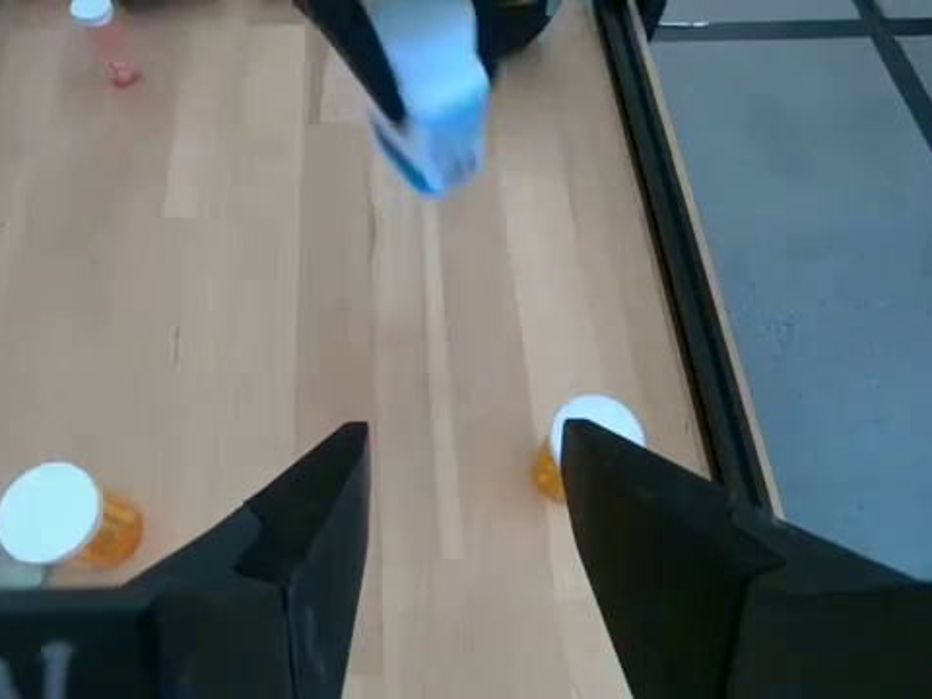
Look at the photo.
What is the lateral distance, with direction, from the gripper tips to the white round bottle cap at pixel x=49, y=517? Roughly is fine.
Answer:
left by 18 cm
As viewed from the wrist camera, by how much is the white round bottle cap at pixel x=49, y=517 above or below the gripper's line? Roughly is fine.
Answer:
down by 12 cm
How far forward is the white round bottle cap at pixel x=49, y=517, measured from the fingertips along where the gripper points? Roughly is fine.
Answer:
about 14 cm
